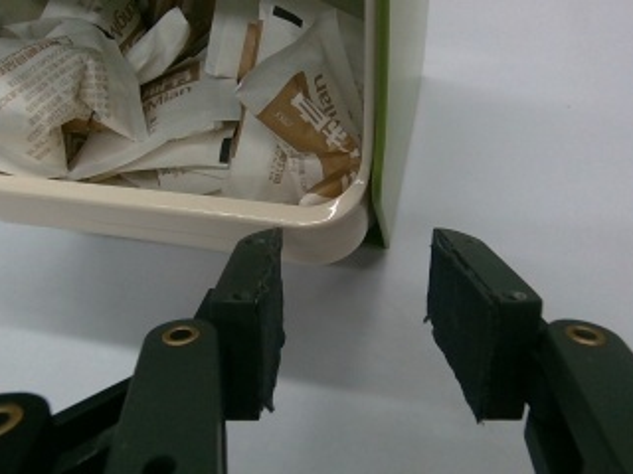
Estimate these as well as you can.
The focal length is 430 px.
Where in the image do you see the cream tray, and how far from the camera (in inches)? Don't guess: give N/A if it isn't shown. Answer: [151, 212], 4.7 inches
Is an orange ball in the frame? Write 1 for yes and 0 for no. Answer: 0
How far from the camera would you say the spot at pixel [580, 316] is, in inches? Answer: 5.7 inches
